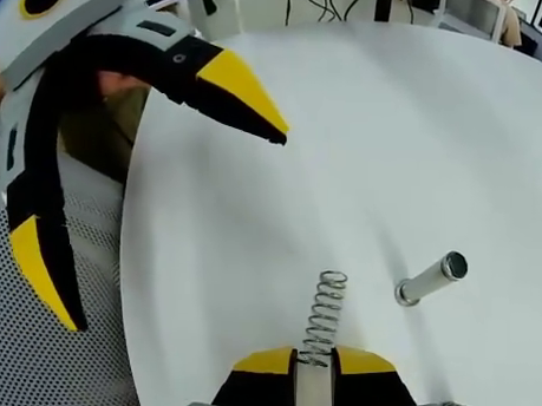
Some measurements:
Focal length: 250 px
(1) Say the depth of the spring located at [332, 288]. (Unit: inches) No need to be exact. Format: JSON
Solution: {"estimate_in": 5}
